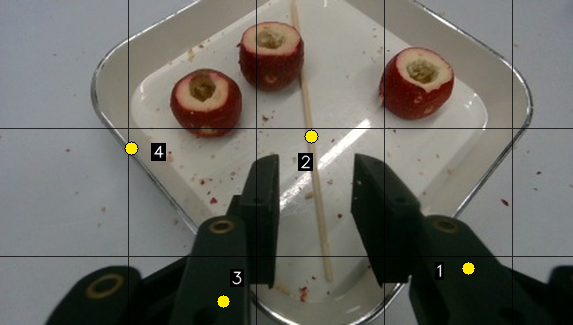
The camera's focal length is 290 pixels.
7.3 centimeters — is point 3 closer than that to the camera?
Yes
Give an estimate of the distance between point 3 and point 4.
8.7 centimeters
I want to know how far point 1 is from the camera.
5.3 centimeters
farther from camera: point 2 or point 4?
Point 2
